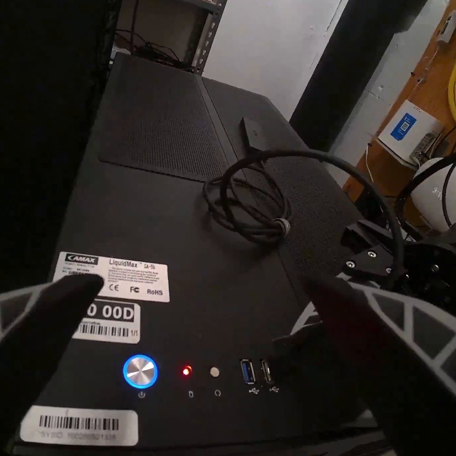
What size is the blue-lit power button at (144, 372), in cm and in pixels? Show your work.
Physical size ≈ 1.8 cm
Edge pixels: (123, 367), (157, 376)
Size in the image = sqrt((157 - 123)^2 + (376 - 367)^2) = 35 px
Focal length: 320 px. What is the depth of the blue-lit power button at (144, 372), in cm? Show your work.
Distance from the camera = focal length * physical size / size in the image = 320 * 1.8 / 35 = 16.5 cm
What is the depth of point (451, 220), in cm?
94.2
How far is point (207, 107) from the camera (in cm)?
51.7
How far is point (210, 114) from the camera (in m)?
0.50
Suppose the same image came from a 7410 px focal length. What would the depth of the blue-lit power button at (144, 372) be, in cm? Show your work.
Distance from the camera = focal length * physical size / size in the image = 7410 * 1.8 / 35 = 381.1 cm
